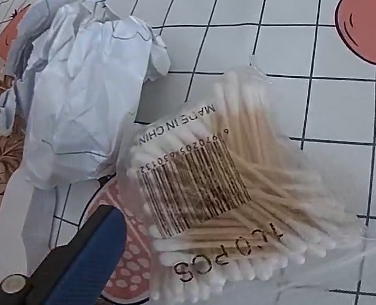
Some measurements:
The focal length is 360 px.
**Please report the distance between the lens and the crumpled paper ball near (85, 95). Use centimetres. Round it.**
13 centimetres.

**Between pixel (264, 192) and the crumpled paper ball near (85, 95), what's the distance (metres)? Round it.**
0.07 metres.

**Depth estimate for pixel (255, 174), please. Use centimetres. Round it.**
12 centimetres.

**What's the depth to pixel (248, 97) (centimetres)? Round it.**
13 centimetres.

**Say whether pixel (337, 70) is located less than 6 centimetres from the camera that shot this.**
Nope.

